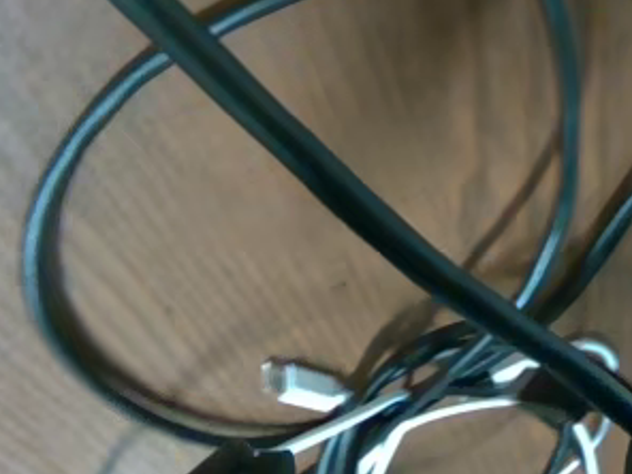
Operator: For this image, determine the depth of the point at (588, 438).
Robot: 28.0 cm
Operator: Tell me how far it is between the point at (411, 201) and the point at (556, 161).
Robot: 4.5 cm
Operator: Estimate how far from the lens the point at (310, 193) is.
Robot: 17.1 cm
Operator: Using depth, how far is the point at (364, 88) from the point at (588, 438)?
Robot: 20.0 cm
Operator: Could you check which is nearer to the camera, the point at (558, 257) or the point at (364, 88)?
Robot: the point at (364, 88)
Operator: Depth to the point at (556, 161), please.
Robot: 18.8 cm
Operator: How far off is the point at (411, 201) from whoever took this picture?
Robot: 18.2 cm
